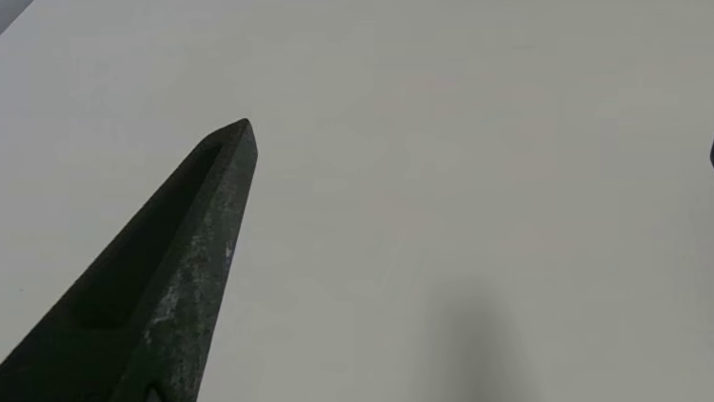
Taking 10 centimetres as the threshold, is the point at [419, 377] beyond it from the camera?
yes
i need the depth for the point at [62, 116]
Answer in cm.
30.0 centimetres
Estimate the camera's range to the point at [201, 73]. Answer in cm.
31.6 centimetres
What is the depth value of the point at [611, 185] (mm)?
241 millimetres
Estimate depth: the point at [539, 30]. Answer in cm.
31.7 centimetres
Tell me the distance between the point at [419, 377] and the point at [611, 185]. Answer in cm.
11.3 centimetres
